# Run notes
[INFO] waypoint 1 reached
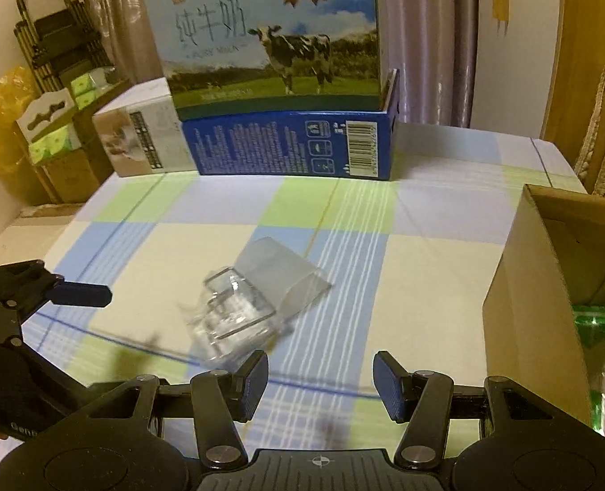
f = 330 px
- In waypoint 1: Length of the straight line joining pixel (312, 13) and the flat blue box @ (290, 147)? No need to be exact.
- 171 millimetres.
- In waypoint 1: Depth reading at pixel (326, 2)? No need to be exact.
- 270 millimetres.
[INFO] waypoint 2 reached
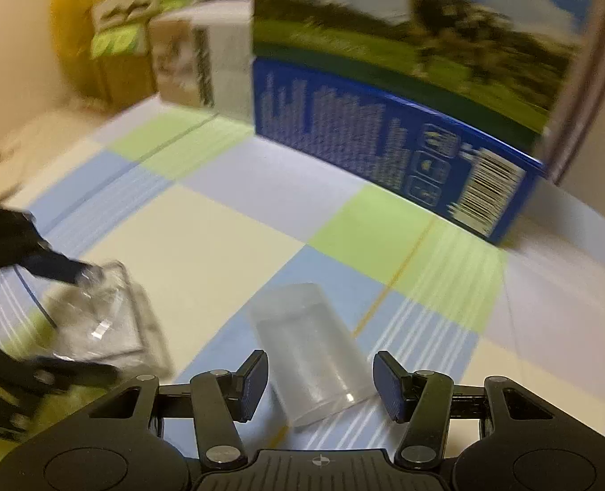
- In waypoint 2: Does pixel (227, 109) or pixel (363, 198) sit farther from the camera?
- Pixel (227, 109).
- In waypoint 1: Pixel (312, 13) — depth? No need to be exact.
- 282 millimetres.
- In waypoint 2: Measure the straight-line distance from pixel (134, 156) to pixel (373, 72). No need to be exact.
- 258 millimetres.
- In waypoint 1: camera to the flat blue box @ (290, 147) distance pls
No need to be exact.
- 405 millimetres.
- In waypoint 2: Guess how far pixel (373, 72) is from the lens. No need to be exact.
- 237 millimetres.
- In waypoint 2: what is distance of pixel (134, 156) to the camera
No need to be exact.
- 327 millimetres.
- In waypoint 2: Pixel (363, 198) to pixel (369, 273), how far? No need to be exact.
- 82 millimetres.
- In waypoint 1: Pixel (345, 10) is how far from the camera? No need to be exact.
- 272 millimetres.
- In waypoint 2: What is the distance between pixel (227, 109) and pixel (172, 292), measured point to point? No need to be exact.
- 245 millimetres.
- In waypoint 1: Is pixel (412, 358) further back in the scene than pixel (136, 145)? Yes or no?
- No.
